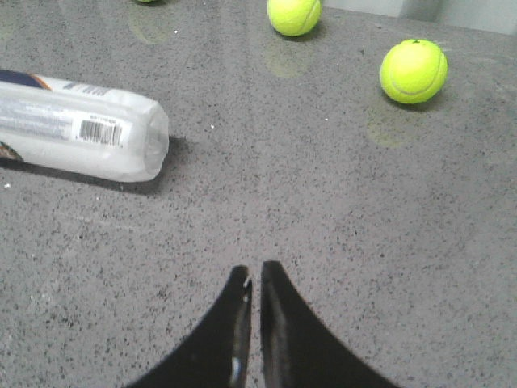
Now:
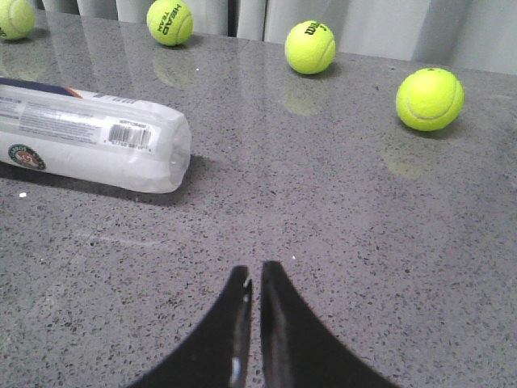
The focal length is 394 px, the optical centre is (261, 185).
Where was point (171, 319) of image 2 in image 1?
[162, 312]
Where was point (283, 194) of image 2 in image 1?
[267, 178]
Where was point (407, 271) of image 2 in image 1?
[382, 255]
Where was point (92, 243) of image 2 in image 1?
[81, 236]
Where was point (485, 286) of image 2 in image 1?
[453, 269]
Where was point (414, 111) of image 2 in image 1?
[397, 86]
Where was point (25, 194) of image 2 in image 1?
[9, 185]
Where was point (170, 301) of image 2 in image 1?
[160, 294]
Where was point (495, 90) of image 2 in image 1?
[481, 53]
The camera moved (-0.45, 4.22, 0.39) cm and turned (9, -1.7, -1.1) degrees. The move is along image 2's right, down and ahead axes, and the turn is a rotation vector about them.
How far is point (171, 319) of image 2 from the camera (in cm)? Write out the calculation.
In image 1: (162, 312)
Lens distortion: small
With the camera's turn undone = (162, 312) rotated by (-9, 1.7, 1.1) degrees = (165, 381)
Parallax in y = 381 − 319 = 62 px
Pixels from centre = 381 − 185 = 196 px
Depth = (focal length × move down − pixels from centre × move ahead) ÷ parallax = (394 × 4.22 − 196 × 0.39) ÷ 62 = (1662.68 − 76.44) ÷ 62 = 1586.24 ÷ 62 = 25.6 cm
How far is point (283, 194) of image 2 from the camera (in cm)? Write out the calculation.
In image 1: (267, 178)
Lens distortion: small
With the camera's turn undone = (267, 178) rotated by (-9, 1.7, 1.1) degrees = (278, 241)
Parallax in y = 241 − 194 = 47 px
Pixels from centre = 241 − 185 = 56 px
Depth = (focal length × move down − pixels from centre × move ahead) ÷ parallax = (394 × 4.22 − 56 × 0.39) ÷ 47 = (1662.68 − 21.84) ÷ 47 = 1640.84 ÷ 47 = 34.9 cm
